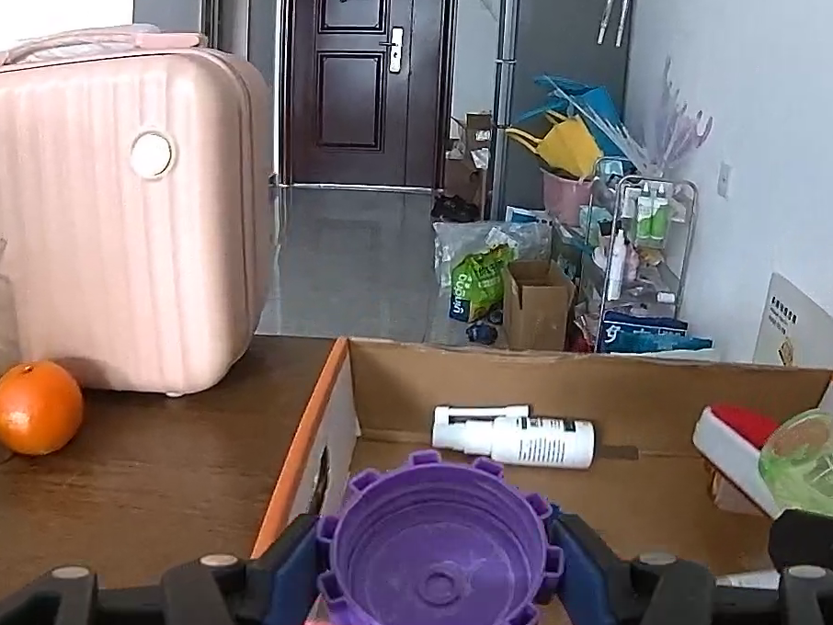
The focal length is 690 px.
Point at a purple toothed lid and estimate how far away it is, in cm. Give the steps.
Pixel: (441, 563)
Edge pixels: (327, 546), (555, 586)
Apparent size = √((555 − 327)² + (586 − 546)²) = 231 px
Actual size ≈ 4.7 cm
Depth = focal length × actual size ÷ apparent size = 690 × 4.7 ÷ 231 = 14.0 cm
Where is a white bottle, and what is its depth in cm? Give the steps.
Pixel: (519, 435)
Edge pixels: (431, 430), (595, 441)
Apparent size = √((595 − 431)² + (441 − 430)²) = 164 px
Actual size ≈ 9.9 cm
Depth = focal length × actual size ÷ apparent size = 690 × 9.9 ÷ 164 = 41.7 cm
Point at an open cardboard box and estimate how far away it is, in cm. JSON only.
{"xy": [299, 476], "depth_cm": 28.3}
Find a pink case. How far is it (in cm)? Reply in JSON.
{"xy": [78, 210], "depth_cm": 38.8}
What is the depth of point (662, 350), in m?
1.792
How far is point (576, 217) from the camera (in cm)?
246.3
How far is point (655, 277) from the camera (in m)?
1.981
